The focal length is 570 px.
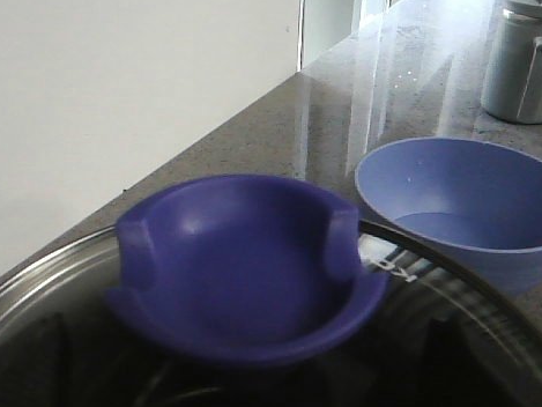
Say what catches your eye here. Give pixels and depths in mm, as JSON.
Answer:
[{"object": "lid knob", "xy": [247, 268], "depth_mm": 131}]

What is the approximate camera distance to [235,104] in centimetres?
63.0

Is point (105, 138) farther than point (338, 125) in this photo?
No

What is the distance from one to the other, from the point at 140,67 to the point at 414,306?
14.43 inches

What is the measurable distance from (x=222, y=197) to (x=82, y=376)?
0.297 ft

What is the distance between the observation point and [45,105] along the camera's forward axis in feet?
1.29

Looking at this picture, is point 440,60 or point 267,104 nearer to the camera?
point 267,104

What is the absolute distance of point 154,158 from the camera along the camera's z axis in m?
0.53

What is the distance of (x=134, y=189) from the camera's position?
1.642ft

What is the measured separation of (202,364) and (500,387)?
49 millimetres

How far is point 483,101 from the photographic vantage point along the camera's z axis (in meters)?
0.66

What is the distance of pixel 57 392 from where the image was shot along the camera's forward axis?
0.434 feet

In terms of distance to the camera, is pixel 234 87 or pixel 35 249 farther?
pixel 234 87

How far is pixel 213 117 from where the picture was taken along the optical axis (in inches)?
23.48

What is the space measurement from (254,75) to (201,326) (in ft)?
1.84

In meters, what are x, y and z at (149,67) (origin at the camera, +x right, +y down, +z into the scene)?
(-0.104, -0.116, 0.482)

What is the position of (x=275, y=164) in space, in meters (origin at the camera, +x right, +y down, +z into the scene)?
(0.004, -0.037, 0.543)

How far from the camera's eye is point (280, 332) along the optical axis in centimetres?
11.4
